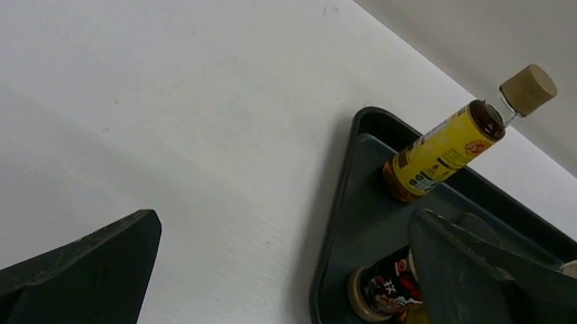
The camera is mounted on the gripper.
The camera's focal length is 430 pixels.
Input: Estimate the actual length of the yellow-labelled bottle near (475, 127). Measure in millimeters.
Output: 152 millimeters
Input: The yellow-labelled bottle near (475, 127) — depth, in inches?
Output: 12.5 inches
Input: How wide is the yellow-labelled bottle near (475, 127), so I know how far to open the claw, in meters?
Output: 0.036 meters
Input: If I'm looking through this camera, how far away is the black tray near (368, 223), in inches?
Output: 14.0 inches
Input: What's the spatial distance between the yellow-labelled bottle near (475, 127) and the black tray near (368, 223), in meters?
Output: 0.113 meters
